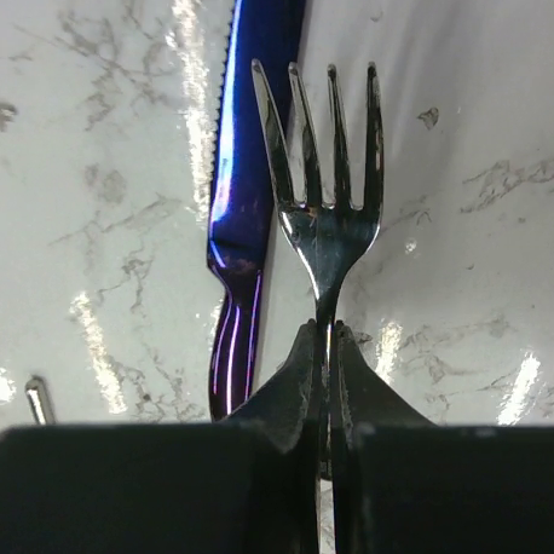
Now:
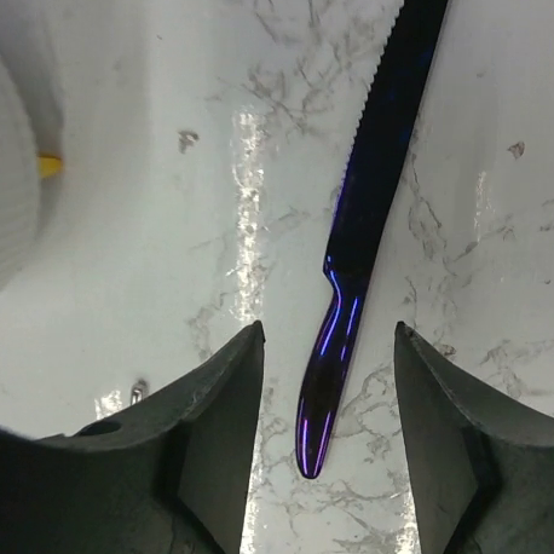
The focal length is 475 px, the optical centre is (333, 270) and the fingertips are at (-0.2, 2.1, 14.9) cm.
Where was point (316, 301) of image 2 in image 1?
[211, 295]
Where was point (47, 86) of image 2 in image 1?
out of view
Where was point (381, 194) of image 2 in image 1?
[264, 177]
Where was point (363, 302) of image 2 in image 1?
[260, 298]
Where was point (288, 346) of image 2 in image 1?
[189, 339]
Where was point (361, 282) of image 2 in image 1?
[253, 278]
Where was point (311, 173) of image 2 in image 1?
[173, 152]
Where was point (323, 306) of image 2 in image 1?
[217, 303]
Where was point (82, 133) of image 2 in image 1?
out of view
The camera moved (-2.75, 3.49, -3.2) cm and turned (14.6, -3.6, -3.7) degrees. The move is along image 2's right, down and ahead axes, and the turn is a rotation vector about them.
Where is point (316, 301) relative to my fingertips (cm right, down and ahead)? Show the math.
Match in image 1: (211, 295)
Lens distortion: small
Without the rotation = (211, 295) rotated by (-14.6, 3.6, 3.7) degrees = (232, 412)
Disparity in y = 412 - 301 = 111 px
Pixels from centre = 412 - 270 = 142 px
Depth = (focal length * move down - pixels from centre * move ahead) / disparity = (475 * 3.49 - 142 * (-3.2)) / 111 = (1657.75 - (-454.4)) / 111 = 2112.15 / 111 = 19.0 cm
Right of the camera = (x - centre x) * depth / focal length = (316 - 333) * 19.0 / 475 = -0.7 cm
Down from the camera = (y - centre y) * depth / focal length = (301 - 270) * 19.0 / 475 = 1.2 cm
From the fingertips = (right, down, depth) - fingertips = (-0.7, 1.2, 19.0) - (-0.2, 2.1, 14.9) = (-0.5, -0.9, 4.1) cm
Between the fingers? no
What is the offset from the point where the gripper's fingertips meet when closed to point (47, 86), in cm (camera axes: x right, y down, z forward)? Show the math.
Match in image 1: out of view, so can't triangulate
Depth: about 18.0 cm
Right of the camera: about -11.0 cm
Down from the camera: about -7.1 cm
From the fingertips = (right, down, depth) - fingertips = (-11.0, -7.1, 18.0) - (-0.2, 2.1, 14.9) = (-10.8, -9.2, 3.1) cm
Between the fingers? no
